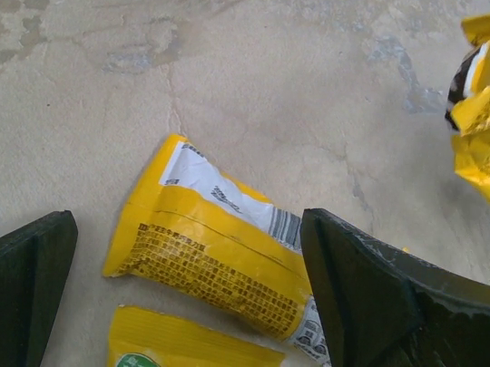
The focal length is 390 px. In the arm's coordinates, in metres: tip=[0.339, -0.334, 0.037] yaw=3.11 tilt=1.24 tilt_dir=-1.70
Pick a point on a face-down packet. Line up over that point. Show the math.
Face-down packet: pixel (218, 249)
Where the gripper would land: (188, 219)
Gap right in the image ≈ 0.011 m
Gap up in the image ≈ -0.012 m
Image right, in the arm's axes = (cos(yaw), sin(yaw)) = (cos(3.11), sin(3.11)) = (-1.000, 0.032)
Image up, in the arm's axes = (-sin(yaw), cos(yaw)) = (-0.032, -1.000)
Move = gap right * image right + gap up * image up = 0.011 * (-1.000, 0.032) + (-0.012) * (-0.032, -1.000) = (-0.011, 0.012) m
Goal = tip + move = (0.339, -0.334) + (-0.011, 0.012) = (0.328, -0.322) m
Length of the move = sqrt((-0.011)^2 + 0.012^2) = 0.016 m
Lined up before moving (within 0.02 m)? 0.016 < 0.02, so yes
